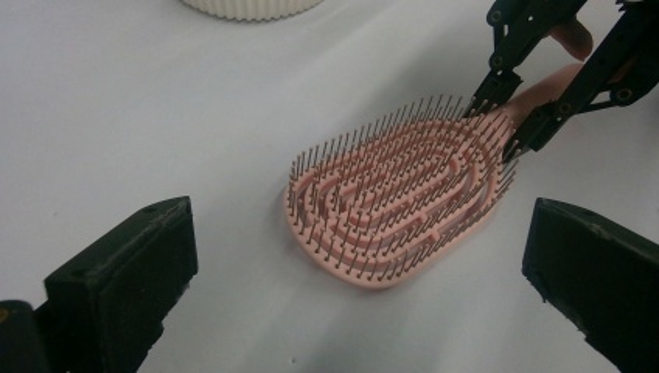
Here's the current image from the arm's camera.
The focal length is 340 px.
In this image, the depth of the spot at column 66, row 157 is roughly 173 mm.
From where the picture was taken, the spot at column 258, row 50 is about 238 mm away.
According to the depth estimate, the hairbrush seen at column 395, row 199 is 164 mm from the camera.
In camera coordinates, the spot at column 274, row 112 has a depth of 206 mm.
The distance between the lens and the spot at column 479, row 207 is 170 mm.
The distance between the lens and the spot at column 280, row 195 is 174 mm.
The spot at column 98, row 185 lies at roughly 166 mm from the camera.
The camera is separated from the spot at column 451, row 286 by 156 mm.
